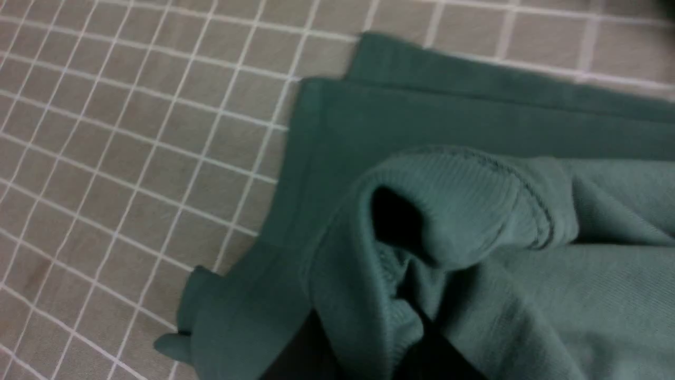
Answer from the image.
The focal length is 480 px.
> Tell me if the spot at pixel (1, 302) is beyond 70 centimetres from the camera.
a. Yes b. No
b.
> Tell me if the spot at pixel (298, 344) is beyond 6 centimetres from the camera.
a. Yes b. No
a.
> Tell me if the spot at pixel (298, 160) is beyond 55 centimetres from the camera.
a. Yes b. No
b.
> Tell me if the spot at pixel (24, 353) is beyond 100 centimetres from the camera.
a. Yes b. No
b.
> Tell me if the spot at pixel (195, 38) is beyond 30 centimetres from the camera.
a. No b. Yes
b.
> Tell me if the spot at pixel (167, 265) is beyond 20 centimetres from the camera.
a. Yes b. No
a.
